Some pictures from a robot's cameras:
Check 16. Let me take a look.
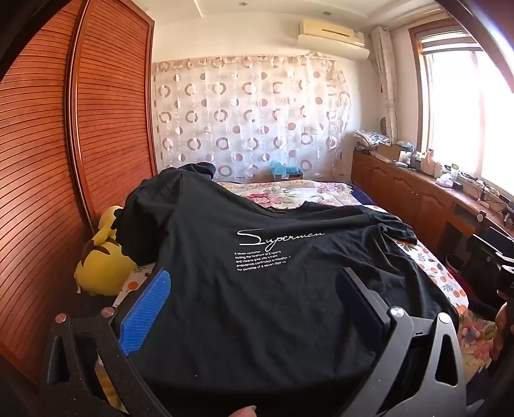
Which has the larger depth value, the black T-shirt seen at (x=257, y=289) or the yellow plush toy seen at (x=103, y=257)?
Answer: yellow plush toy
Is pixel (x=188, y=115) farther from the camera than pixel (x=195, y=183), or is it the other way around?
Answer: pixel (x=188, y=115)
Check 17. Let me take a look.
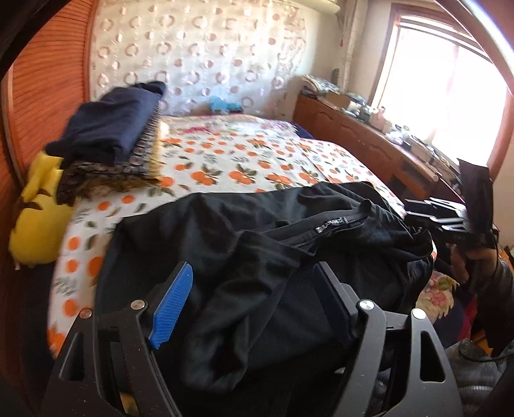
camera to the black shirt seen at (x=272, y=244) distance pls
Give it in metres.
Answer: 0.18
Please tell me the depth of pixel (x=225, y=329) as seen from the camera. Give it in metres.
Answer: 0.14
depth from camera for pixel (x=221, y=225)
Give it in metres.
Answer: 0.19
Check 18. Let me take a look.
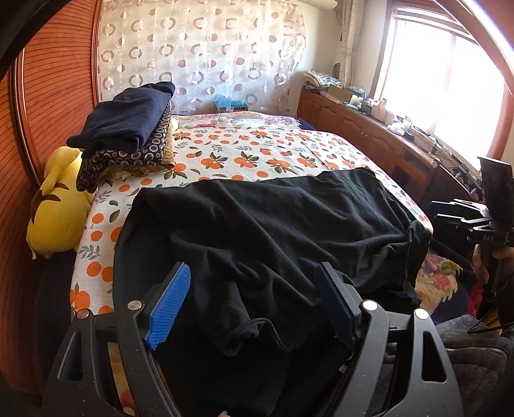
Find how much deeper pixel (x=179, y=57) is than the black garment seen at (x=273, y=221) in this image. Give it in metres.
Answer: 1.10
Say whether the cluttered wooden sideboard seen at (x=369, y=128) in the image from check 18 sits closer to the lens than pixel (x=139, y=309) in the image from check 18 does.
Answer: no
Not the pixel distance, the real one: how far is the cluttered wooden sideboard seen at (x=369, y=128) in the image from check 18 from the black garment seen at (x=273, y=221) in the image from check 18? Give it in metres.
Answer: 1.56
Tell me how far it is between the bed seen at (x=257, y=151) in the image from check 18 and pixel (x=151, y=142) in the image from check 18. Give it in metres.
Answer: 0.21
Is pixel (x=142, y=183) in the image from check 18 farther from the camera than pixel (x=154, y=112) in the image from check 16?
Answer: no
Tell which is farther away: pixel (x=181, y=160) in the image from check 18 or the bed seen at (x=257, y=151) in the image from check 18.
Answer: bed seen at (x=257, y=151) in the image from check 18
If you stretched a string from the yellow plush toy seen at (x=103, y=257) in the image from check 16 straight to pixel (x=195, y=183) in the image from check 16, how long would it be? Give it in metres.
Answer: 0.37
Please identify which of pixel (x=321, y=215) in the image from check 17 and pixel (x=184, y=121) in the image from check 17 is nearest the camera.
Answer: pixel (x=321, y=215) in the image from check 17
